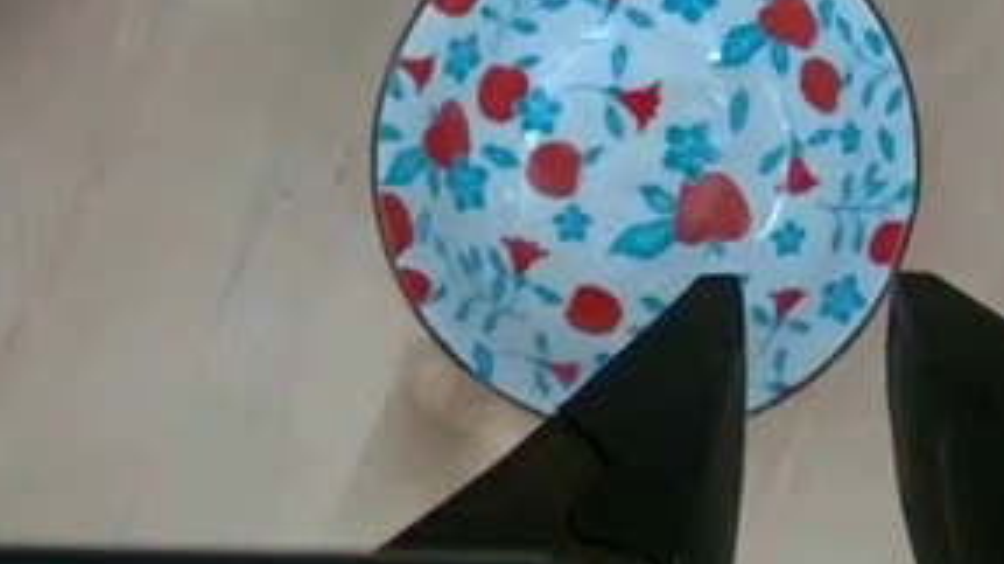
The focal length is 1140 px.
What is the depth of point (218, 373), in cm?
29.4
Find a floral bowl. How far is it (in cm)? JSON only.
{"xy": [652, 134], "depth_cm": 29.5}
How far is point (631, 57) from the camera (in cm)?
29.3
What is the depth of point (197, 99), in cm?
29.7
